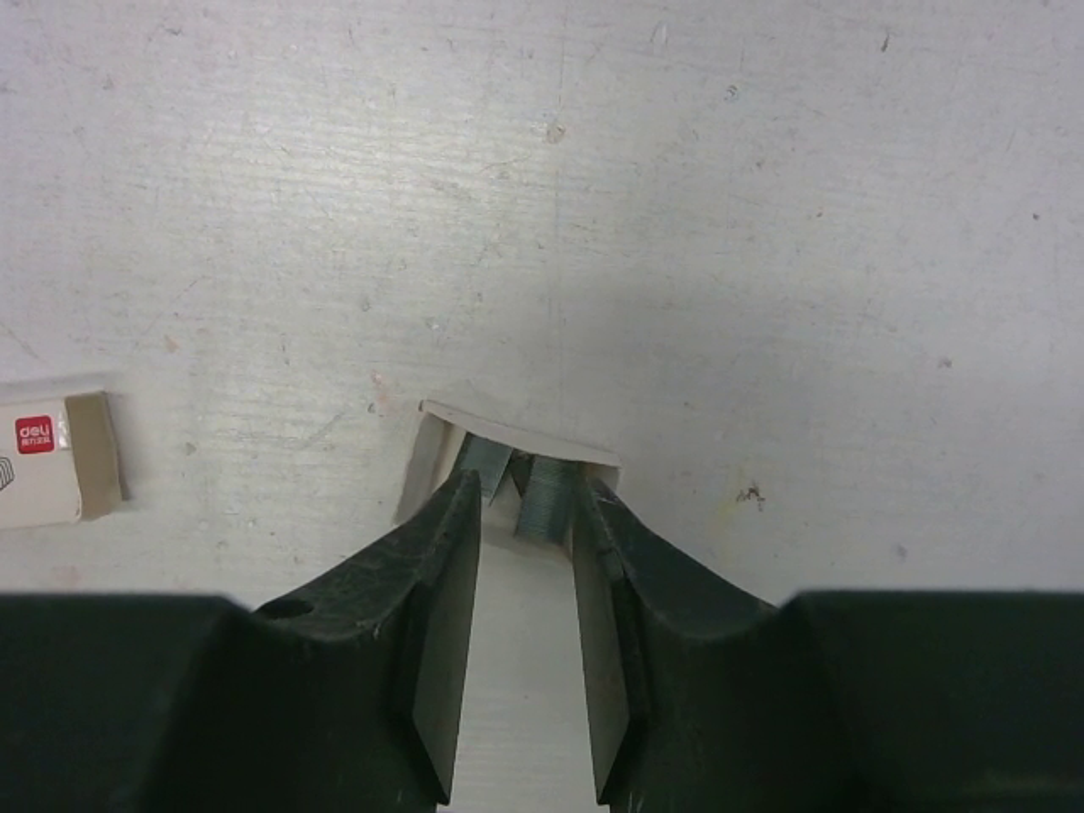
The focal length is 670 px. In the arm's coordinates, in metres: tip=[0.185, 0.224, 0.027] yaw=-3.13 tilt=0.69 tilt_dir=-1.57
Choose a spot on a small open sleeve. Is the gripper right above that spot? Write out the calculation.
Small open sleeve: pixel (508, 434)
Spot straight below the gripper: (526, 462)
Gap right in the picture ≈ -0.004 m
Gap up in the picture ≈ 0.007 m
Picture right, in the arm's axes = (cos(yaw), sin(yaw)) = (cos(-3.13), sin(-3.13)) = (-1.000, -0.012)
Picture up, in the arm's axes = (-sin(yaw), cos(yaw)) = (0.012, -1.000)
Move = gap right × picture right + gap up × picture up = -0.004 × (-1.000, -0.012) + 0.007 × (0.012, -1.000) = (0.004, -0.007) m
Goal = tip + move = (0.185, 0.224) + (0.004, -0.007) = (0.189, 0.217) m
Distance to move = √(0.004² + (-0.007)²) = 0.008 m
Lined up (within 0.02 m)? 0.008 < 0.02, so yes
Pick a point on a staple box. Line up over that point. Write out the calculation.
Staple box: pixel (51, 458)
Spot straight below the gripper: (526, 462)
Gap right in the picture ≈ -0.110 m
Gap up in the picture ≈ 0.005 m
Picture right, in the arm's axes = (cos(yaw), sin(yaw)) = (cos(-3.13), sin(-3.13)) = (-1.000, -0.012)
Picture up, in the arm's axes = (-sin(yaw), cos(yaw)) = (0.012, -1.000)
Move = gap right × picture right + gap up × picture up = -0.110 × (-1.000, -0.012) + 0.005 × (0.012, -1.000) = (0.110, -0.004) m
Goal = tip + move = (0.185, 0.224) + (0.110, -0.004) = (0.295, 0.220) m
Distance to move = √(0.110² + (-0.004)²) = 0.110 m
Lined up already (within 0.02 m)? 0.110 ≥ 0.02, so no
